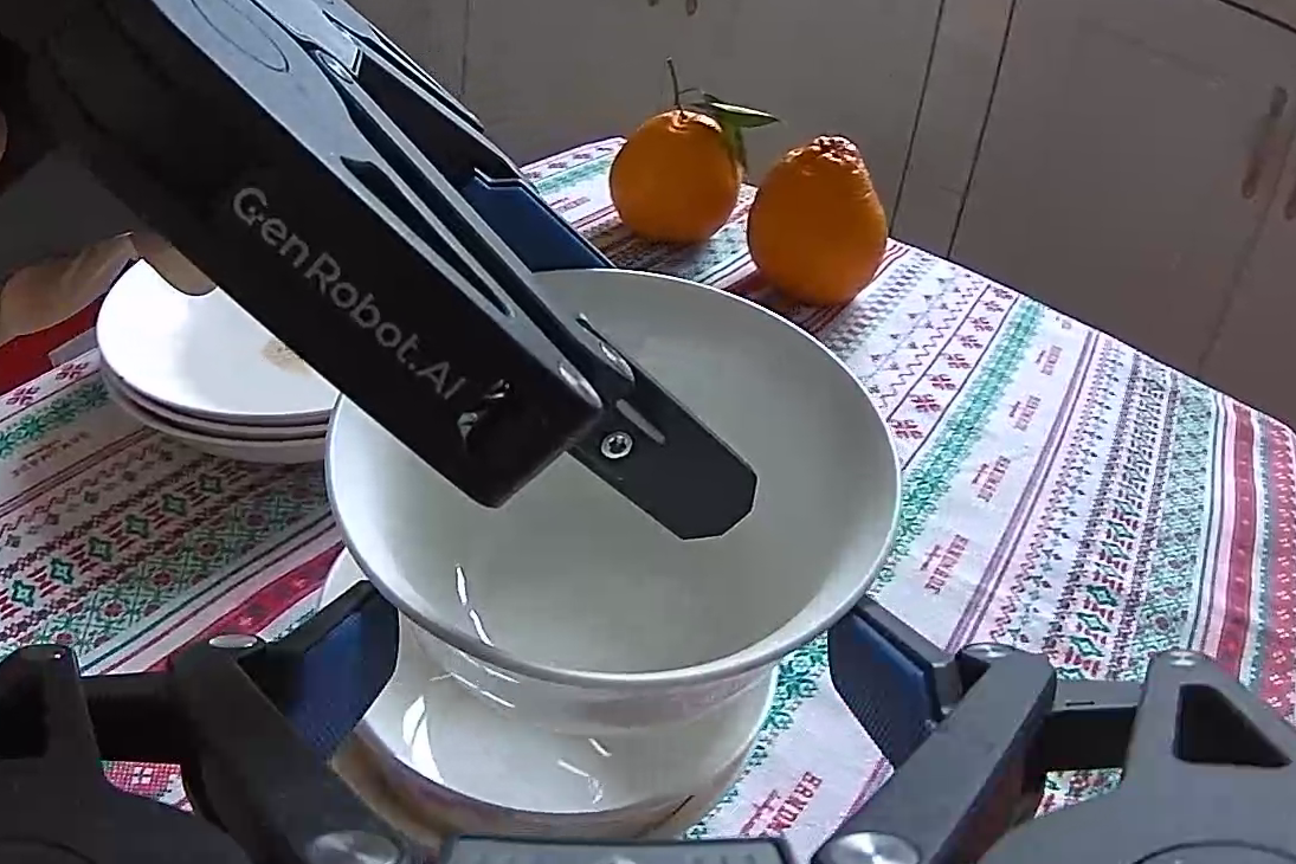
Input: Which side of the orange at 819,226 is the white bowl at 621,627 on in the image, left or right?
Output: left
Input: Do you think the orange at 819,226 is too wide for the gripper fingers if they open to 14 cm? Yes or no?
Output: no
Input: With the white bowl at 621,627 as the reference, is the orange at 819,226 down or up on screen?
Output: up
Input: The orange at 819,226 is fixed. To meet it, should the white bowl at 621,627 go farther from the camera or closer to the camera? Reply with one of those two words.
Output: farther
